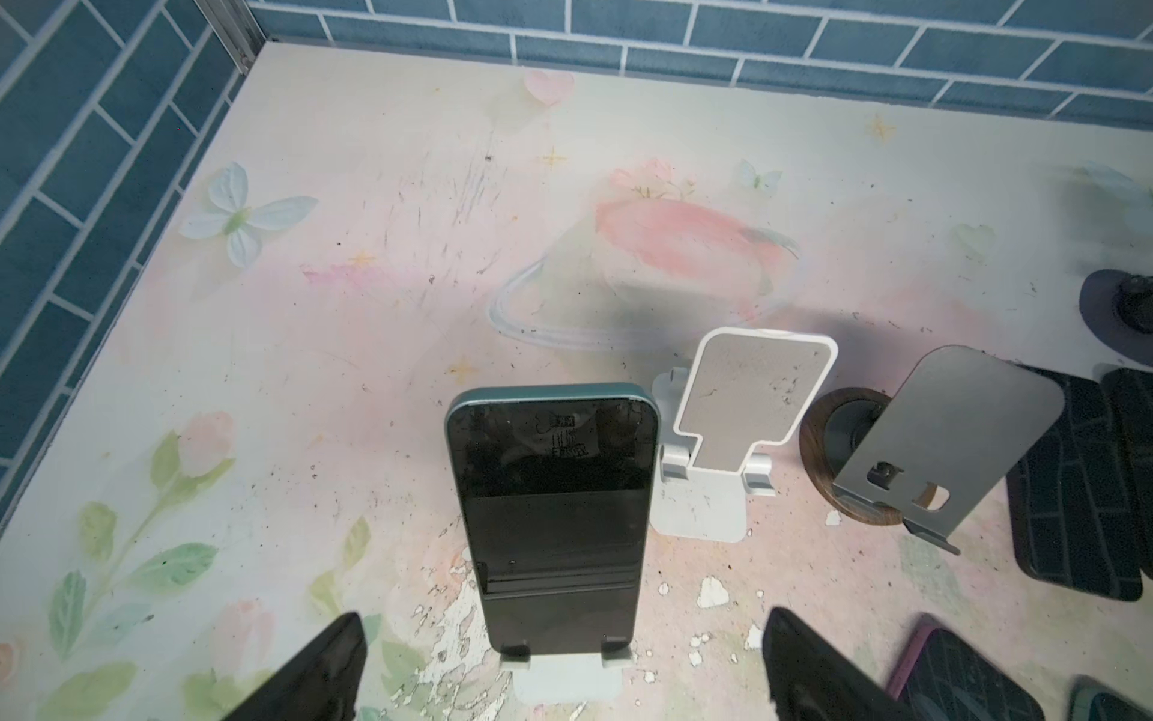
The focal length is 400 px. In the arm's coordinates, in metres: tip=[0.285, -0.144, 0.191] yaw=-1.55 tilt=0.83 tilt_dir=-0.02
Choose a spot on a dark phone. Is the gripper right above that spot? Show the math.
Dark phone: at (551, 518)
Spot straight below the gripper: (555, 586)
Error right in the picture ≈ -0.003 m
Error up in the picture ≈ 0.024 m
Picture right, in the arm's axes = (cos(yaw), sin(yaw)) = (cos(-1.55), sin(-1.55)) = (0.021, -1.000)
Picture up, in the arm's axes = (-sin(yaw), cos(yaw)) = (1.000, 0.021)
Move = error right * picture right + error up * picture up = -0.003 * (0.021, -1.000) + 0.024 * (1.000, 0.021) = (0.024, 0.004) m
Goal = tip + move = (0.285, -0.144) + (0.024, 0.004) = (0.309, -0.140) m
Length of the move = sqrt(0.024^2 + 0.004^2) = 0.024 m
Lined up (within 0.02 m)? 0.024 >= 0.02, so no
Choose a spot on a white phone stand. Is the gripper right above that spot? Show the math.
White phone stand: at (564, 678)
Spot straight below the gripper: (555, 586)
Error right in the picture ≈ 0.008 m
Error up in the picture ≈ -0.052 m
Picture right, in the arm's axes = (cos(yaw), sin(yaw)) = (cos(-1.55), sin(-1.55)) = (0.021, -1.000)
Picture up, in the arm's axes = (-sin(yaw), cos(yaw)) = (1.000, 0.021)
Move = error right * picture right + error up * picture up = 0.008 * (0.021, -1.000) + (-0.052) * (1.000, 0.021) = (-0.052, -0.009) m
Goal = tip + move = (0.285, -0.144) + (-0.052, -0.009) = (0.233, -0.153) m
Length of the move = sqrt((-0.052)^2 + (-0.009)^2) = 0.053 m
Lined up (within 0.02 m)? 0.053 >= 0.02, so no
